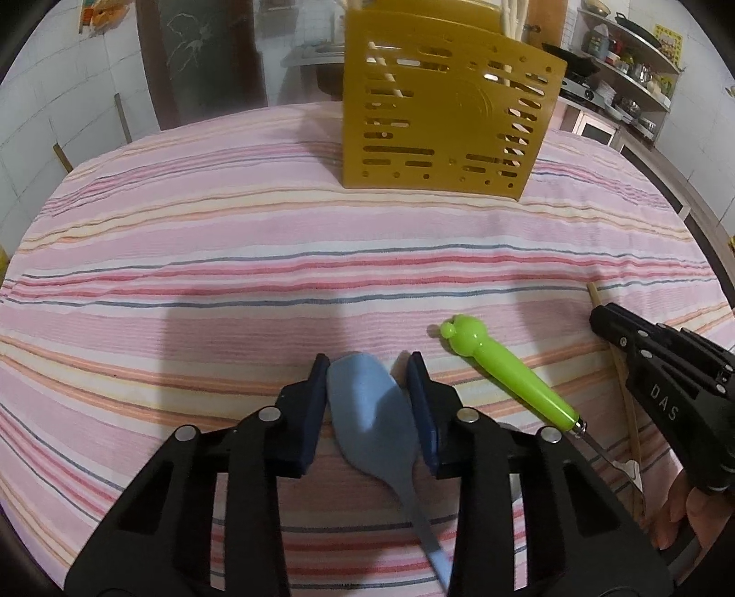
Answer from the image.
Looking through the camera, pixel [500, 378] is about 11.2 centimeters away.
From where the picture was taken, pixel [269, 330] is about 13.0 centimeters away.
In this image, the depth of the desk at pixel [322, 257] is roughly 15.5 centimeters.
